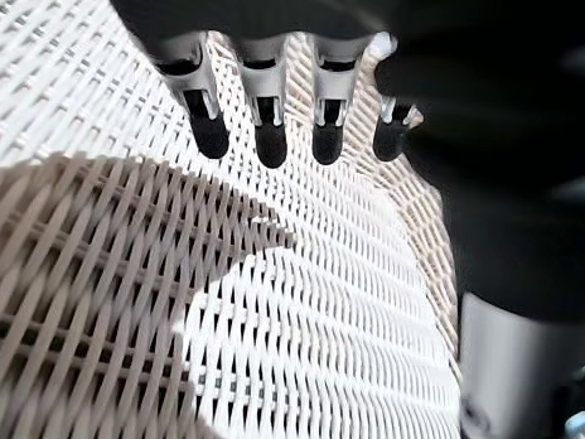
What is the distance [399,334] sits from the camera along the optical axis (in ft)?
0.676

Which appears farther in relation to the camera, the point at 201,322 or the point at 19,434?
the point at 201,322

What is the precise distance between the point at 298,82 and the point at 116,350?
0.686 feet

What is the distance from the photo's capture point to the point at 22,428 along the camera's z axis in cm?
7.5

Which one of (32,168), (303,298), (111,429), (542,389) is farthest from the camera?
(303,298)

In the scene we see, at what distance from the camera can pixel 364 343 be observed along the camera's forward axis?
0.590 ft

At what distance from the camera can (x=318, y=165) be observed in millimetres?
256

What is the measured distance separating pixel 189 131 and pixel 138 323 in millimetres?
99

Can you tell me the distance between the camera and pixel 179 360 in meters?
0.108

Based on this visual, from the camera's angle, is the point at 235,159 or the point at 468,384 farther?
the point at 235,159

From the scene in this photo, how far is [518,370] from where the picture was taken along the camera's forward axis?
0.209ft

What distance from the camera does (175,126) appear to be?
0.571ft

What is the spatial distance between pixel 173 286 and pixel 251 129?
12.2cm

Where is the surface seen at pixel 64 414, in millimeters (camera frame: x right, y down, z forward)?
(-51, 43, 82)

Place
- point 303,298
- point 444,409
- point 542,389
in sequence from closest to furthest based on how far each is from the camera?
point 542,389, point 303,298, point 444,409

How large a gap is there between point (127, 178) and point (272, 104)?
55 mm

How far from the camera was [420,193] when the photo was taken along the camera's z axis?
12.33 inches

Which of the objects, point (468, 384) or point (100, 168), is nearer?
point (468, 384)

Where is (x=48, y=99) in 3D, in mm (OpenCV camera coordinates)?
(-79, -39, 132)

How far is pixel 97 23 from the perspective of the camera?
0.176 metres

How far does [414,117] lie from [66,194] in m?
0.115

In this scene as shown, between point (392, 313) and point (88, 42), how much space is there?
190 mm

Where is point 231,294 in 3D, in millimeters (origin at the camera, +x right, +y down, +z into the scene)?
(-22, 27, 139)
